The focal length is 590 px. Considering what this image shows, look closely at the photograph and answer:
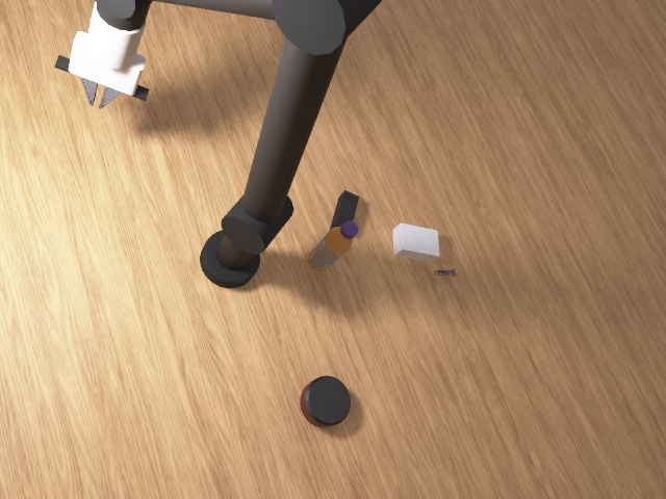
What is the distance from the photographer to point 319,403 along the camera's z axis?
3.292ft

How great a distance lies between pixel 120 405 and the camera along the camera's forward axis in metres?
0.910

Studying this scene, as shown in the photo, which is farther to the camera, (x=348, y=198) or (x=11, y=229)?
(x=348, y=198)

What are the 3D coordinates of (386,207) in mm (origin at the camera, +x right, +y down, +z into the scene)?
(117, -92, 1277)

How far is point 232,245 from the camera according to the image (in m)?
0.960

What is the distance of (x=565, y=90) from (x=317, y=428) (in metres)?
1.260

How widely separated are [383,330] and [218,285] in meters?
0.336

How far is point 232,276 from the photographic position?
1.031 m

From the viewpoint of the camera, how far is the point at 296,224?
3.831 feet

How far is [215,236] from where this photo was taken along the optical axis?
1048 millimetres

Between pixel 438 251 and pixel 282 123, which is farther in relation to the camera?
pixel 438 251

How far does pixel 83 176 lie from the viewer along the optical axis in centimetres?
103.1

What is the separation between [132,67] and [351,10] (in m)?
0.416

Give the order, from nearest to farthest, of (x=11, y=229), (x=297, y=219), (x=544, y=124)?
1. (x=11, y=229)
2. (x=297, y=219)
3. (x=544, y=124)

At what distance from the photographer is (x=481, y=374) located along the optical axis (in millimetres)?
1204

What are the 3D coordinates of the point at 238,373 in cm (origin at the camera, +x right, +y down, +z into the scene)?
(-16.1, 21.3, 100.4)

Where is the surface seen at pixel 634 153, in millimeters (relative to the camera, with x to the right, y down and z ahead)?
(889, -284, 1734)

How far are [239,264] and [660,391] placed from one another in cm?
105.6

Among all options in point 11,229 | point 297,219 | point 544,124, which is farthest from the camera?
point 544,124

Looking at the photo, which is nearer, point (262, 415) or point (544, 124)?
point (262, 415)

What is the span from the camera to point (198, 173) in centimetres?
112.4

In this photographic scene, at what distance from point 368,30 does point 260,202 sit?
2.730 feet

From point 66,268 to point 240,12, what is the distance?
0.554 m
